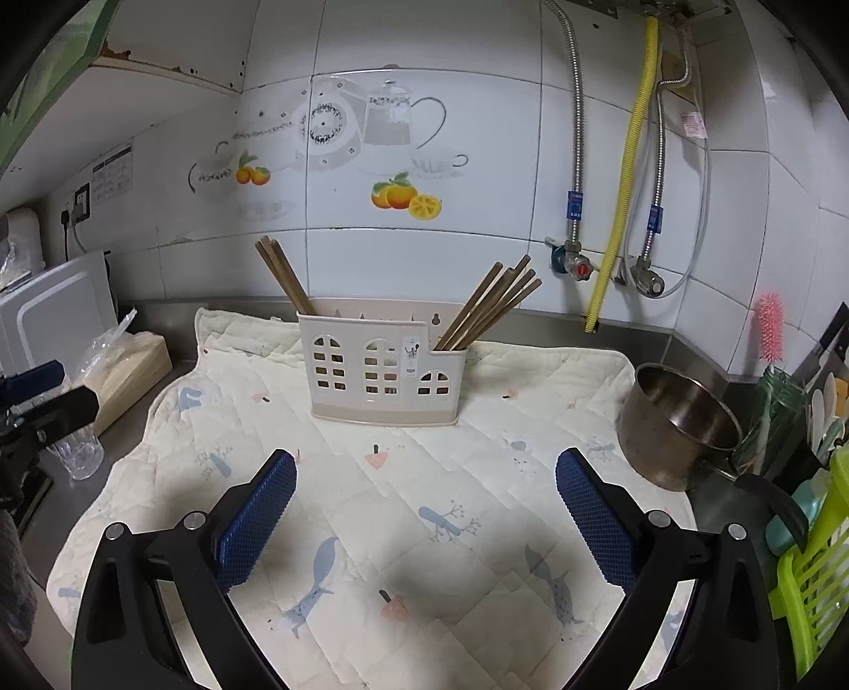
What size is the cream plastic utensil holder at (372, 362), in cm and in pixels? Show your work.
Actual span: about 18.9 cm
Edges: (304, 360), (464, 365)
Span in the image = sqrt((464 - 304)^2 + (365 - 360)^2) = 160 px
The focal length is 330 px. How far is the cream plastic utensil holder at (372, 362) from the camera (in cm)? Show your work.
Depth = focal length * actual span / span in the image = 330 * 18.9 / 160 = 39.0 cm
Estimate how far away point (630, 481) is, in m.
0.32
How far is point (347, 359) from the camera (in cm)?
36.5
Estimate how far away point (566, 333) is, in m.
0.48
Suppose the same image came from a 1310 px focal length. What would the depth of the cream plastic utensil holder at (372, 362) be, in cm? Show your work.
Depth = focal length * actual span / span in the image = 1310 * 18.9 / 160 = 154.7 cm
